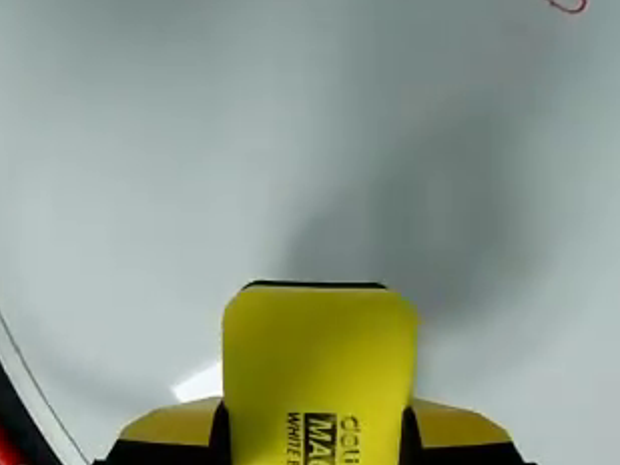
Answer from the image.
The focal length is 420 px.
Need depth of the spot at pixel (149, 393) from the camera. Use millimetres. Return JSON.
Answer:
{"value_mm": 170}
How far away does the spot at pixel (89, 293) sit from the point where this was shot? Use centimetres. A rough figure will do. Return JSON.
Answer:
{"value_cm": 17}
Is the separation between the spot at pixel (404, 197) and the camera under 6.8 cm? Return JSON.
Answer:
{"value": false}
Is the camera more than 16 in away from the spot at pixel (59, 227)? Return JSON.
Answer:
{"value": false}
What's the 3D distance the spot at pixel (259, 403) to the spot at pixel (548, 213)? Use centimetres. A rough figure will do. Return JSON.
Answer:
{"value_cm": 14}
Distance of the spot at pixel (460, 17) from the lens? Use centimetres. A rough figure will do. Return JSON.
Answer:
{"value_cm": 17}
